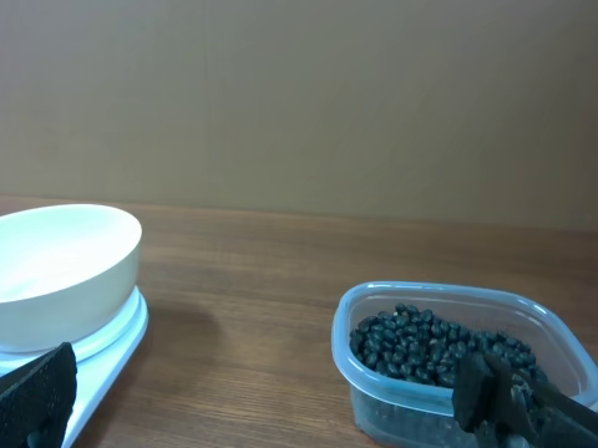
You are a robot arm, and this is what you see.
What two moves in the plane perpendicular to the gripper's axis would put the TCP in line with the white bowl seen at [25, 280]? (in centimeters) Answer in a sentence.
The in-plane displacement from the gripper axis to the white bowl seen at [25, 280] amounts to 24.0cm to the left and 14.0cm down.

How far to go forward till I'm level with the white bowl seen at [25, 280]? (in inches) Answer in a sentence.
The approach-axis offset between the TCP and the white bowl seen at [25, 280] is 10.1in.

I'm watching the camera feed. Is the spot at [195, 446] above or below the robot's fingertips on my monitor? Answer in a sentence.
In the camera image, the spot at [195, 446] is below the robot's fingertips.

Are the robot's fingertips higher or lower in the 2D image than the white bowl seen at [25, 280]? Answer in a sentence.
The robot's fingertips are lower in the 2D image.

